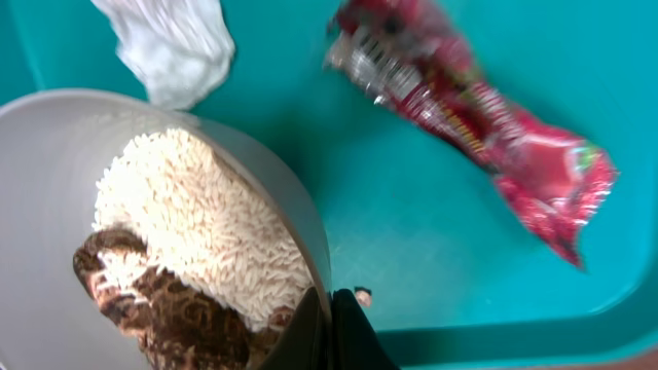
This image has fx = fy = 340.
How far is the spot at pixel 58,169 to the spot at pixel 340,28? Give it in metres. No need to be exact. About 0.11 metres apart.
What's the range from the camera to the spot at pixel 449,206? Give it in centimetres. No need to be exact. Depth: 16 centimetres.
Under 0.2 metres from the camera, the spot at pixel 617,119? Yes
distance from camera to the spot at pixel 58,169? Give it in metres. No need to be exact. It's about 0.11 metres away.
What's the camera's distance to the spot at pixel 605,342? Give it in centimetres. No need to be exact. Estimated at 16 centimetres.
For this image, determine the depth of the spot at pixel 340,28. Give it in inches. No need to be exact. I'd say 5 inches.
